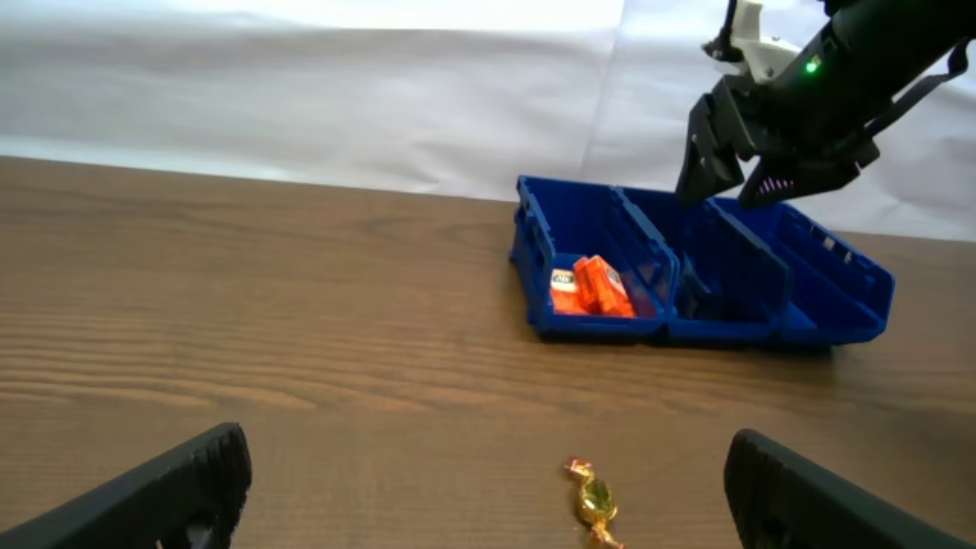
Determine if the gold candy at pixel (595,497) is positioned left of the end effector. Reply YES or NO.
NO

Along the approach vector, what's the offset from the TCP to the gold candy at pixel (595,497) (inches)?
4.8in

